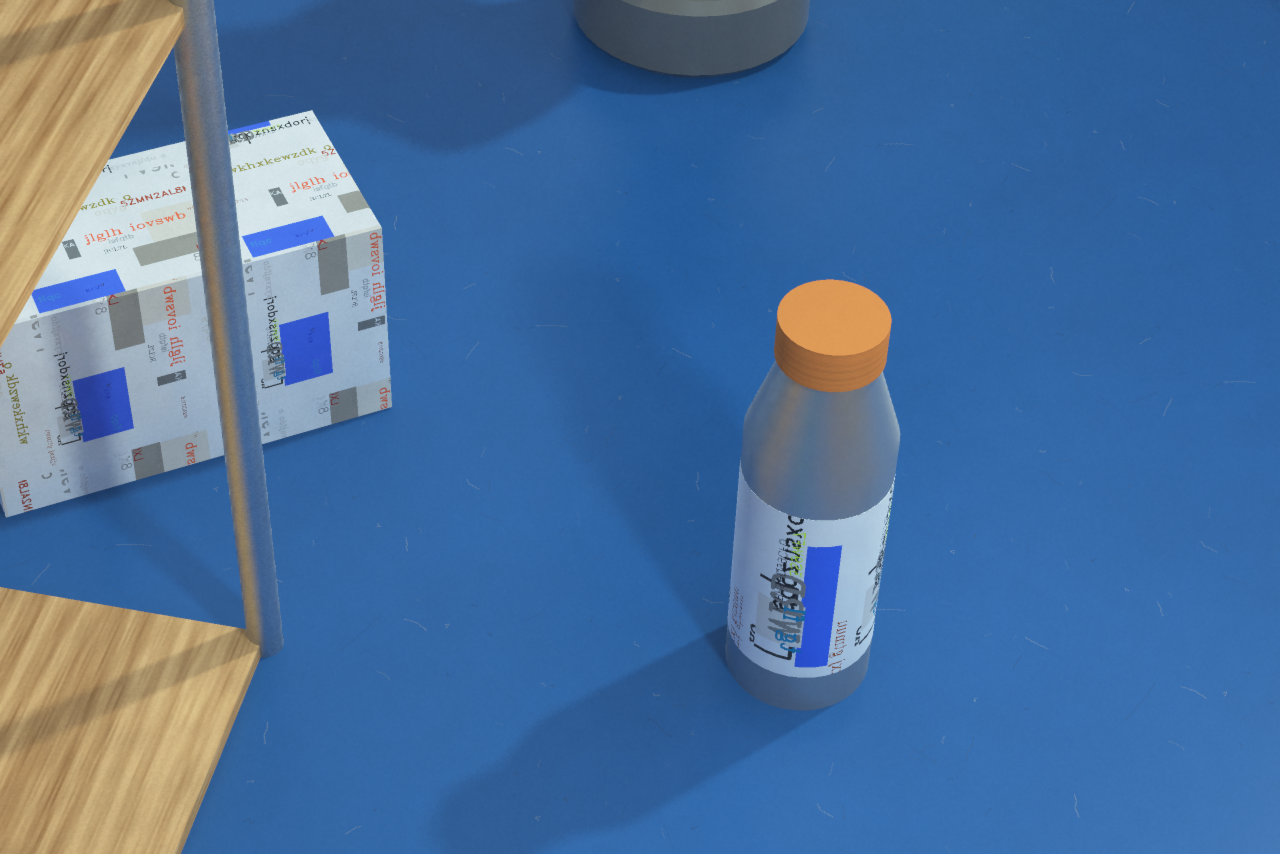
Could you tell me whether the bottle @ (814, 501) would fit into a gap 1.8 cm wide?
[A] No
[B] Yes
A
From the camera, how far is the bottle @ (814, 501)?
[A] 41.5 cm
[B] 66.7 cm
B
